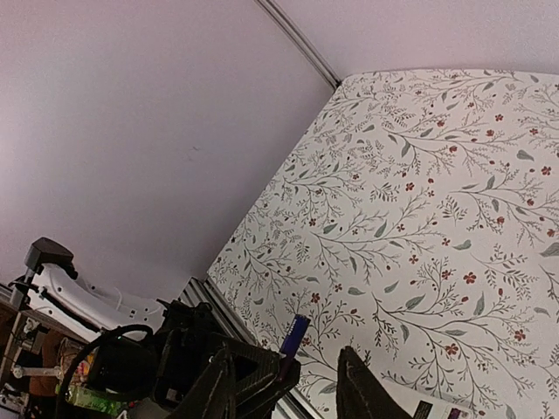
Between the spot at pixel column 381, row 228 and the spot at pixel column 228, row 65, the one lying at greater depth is the spot at pixel column 228, row 65.
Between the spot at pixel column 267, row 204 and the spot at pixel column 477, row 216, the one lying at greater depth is the spot at pixel column 267, row 204.
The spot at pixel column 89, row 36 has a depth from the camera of fifty-one centimetres.
